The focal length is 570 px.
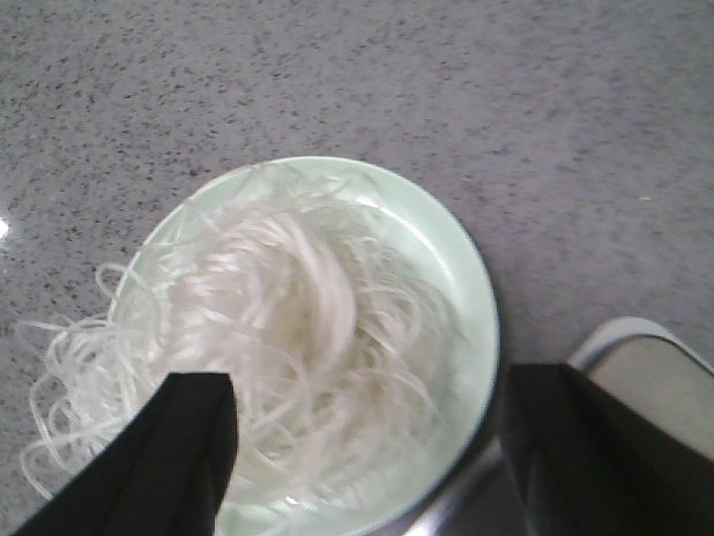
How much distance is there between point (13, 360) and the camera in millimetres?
292

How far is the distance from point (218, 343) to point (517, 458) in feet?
0.46

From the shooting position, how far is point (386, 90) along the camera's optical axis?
319 millimetres

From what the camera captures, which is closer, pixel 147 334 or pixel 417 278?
pixel 147 334

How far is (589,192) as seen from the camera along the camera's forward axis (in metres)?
0.29

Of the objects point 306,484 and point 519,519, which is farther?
point 306,484

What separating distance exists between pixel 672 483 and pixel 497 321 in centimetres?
20.6

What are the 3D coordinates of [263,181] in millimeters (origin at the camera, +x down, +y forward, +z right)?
(-45, 295, -48)

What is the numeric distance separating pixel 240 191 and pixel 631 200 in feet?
0.66

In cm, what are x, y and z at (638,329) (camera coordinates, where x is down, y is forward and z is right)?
(2.7, 24.8, 12.1)

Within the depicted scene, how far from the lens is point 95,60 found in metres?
0.34

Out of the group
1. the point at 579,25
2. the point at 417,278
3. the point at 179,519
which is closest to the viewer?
the point at 179,519

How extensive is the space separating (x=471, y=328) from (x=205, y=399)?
0.18 m

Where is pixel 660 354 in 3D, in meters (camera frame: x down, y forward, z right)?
(0.035, 0.233, 0.123)

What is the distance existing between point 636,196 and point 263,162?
0.627 ft

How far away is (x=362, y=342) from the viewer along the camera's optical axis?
0.769ft

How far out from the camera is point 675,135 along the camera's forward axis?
301 mm

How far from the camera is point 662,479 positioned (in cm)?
7.4

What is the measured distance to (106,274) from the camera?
0.989 feet

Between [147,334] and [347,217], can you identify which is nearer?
[147,334]

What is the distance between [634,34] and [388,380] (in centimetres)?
24.2

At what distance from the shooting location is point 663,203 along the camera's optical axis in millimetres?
290

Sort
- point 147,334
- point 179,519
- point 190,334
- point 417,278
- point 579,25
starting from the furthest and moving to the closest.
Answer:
point 579,25 > point 417,278 > point 147,334 > point 190,334 > point 179,519
